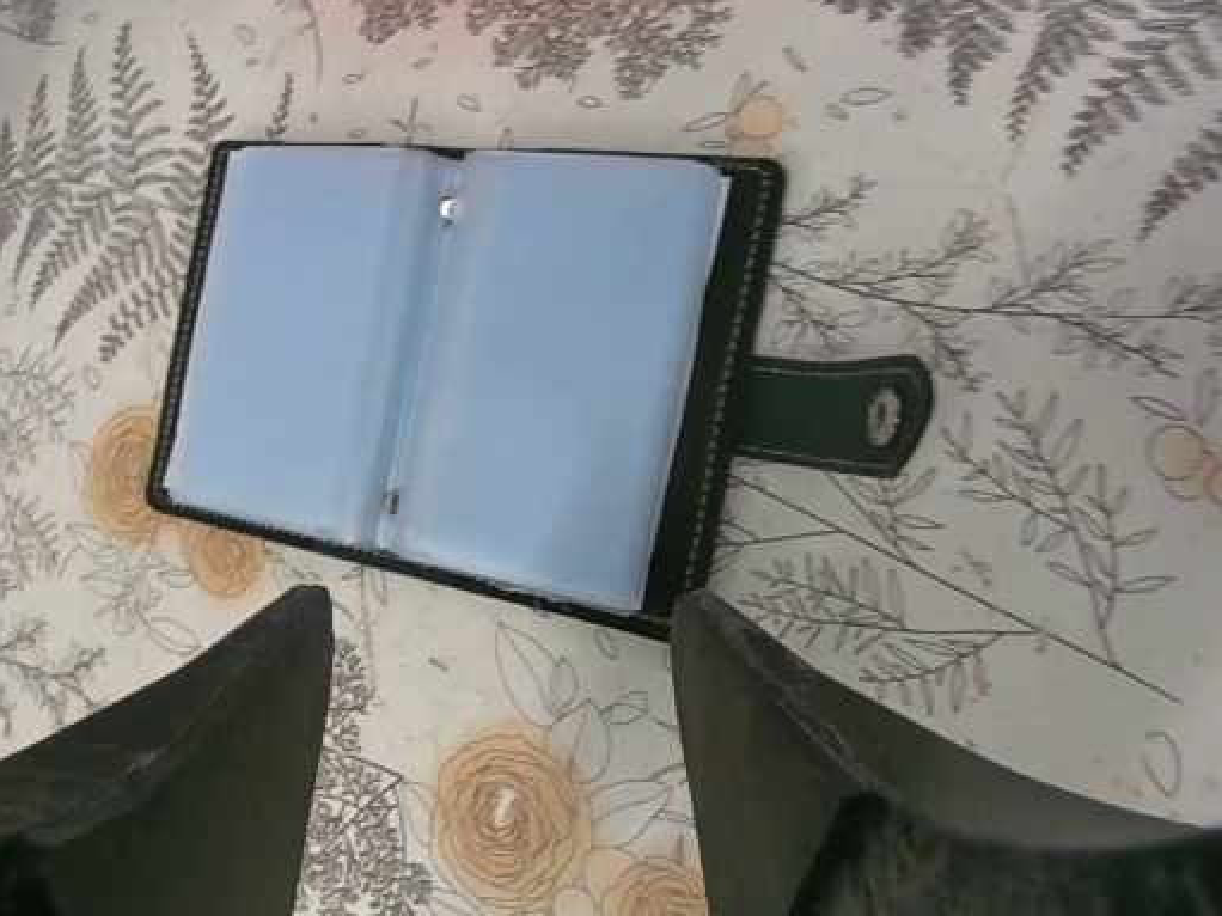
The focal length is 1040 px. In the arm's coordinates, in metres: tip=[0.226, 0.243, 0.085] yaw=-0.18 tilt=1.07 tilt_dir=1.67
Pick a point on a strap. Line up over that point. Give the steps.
Strap: pixel (835, 417)
Spot straight below the gripper: (679, 615)
Gap right in the image ≈ 0.035 m
Gap up in the image ≈ 0.039 m
Image right, in the arm's axes = (cos(yaw), sin(yaw)) = (cos(-0.18), sin(-0.18)) = (0.984, -0.179)
Image up, in the arm's axes = (-sin(yaw), cos(yaw)) = (0.179, 0.984)
Move = gap right · image right + gap up · image up = 0.035 · (0.984, -0.179) + 0.039 · (0.179, 0.984) = (0.041, 0.032) m
New position = tip + move = (0.226, 0.243) + (0.041, 0.032) = (0.267, 0.275) m
Distance to move = √(0.041² + 0.032²) = 0.052 m
Lined up before moving (within 0.02 m)? 0.052 ≥ 0.02, so no
